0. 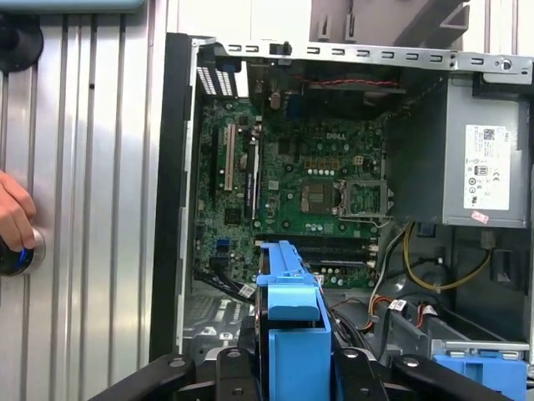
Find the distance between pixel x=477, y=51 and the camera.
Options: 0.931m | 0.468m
0.468m
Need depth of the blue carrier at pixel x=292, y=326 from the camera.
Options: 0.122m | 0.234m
0.122m
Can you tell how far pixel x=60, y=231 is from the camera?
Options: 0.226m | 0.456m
0.456m
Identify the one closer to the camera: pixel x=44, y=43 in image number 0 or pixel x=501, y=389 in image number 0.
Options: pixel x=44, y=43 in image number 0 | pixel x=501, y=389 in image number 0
pixel x=501, y=389 in image number 0
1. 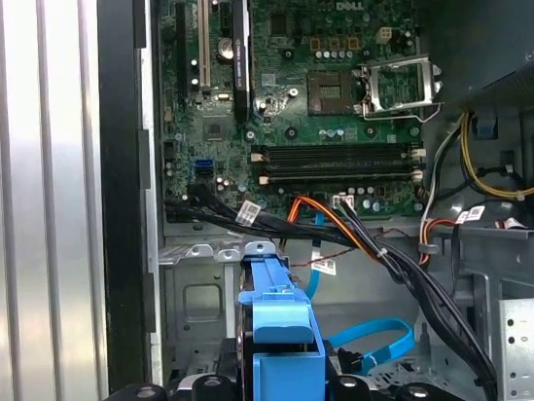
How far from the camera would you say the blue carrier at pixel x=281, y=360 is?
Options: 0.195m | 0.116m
0.116m
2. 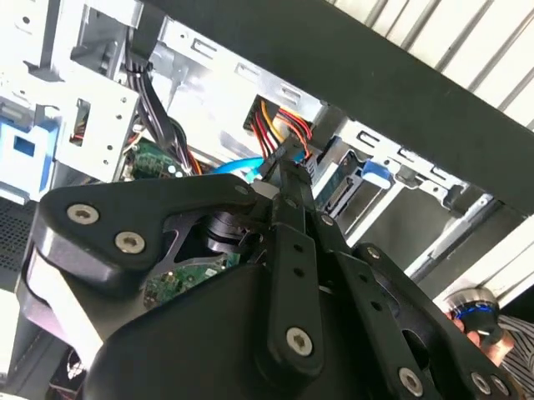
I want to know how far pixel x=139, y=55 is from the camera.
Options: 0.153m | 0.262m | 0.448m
0.153m
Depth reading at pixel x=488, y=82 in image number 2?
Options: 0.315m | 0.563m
0.315m
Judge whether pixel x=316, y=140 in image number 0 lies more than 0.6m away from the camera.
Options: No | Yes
No
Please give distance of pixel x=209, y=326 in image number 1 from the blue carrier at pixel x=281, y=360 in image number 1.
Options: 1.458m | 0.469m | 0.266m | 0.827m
0.266m
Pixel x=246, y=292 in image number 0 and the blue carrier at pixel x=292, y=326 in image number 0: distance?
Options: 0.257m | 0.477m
0.257m
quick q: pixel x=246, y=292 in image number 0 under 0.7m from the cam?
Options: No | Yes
Yes
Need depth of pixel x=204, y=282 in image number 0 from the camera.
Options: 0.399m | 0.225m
0.399m
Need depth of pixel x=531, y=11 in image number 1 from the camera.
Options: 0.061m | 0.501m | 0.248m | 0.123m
0.248m
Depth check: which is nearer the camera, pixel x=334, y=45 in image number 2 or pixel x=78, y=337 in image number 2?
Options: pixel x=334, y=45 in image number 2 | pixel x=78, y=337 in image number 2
pixel x=78, y=337 in image number 2
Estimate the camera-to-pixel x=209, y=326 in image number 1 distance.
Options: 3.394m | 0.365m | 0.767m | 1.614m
0.365m
